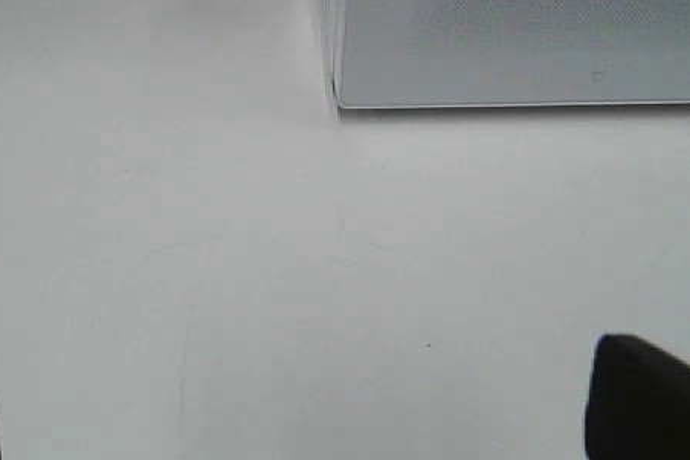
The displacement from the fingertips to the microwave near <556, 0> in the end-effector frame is 16.7 cm right, 4.1 cm up and 38.2 cm forward.
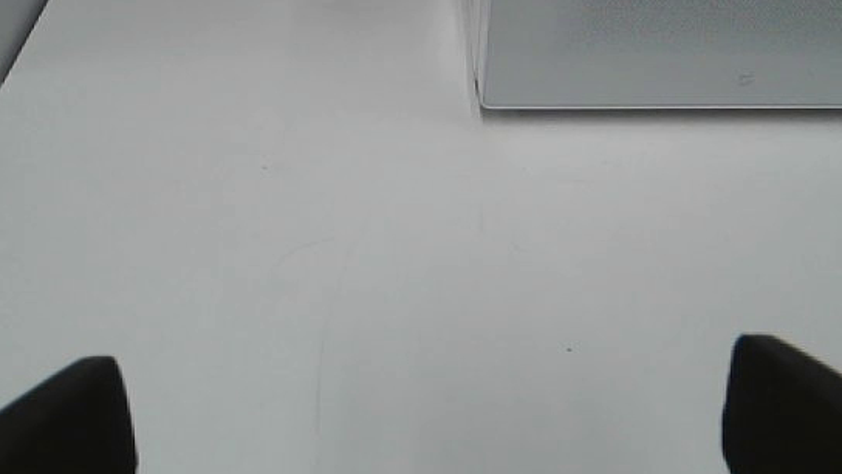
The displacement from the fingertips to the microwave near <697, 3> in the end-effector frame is 16.7 cm right, 3.7 cm up and 38.1 cm forward.
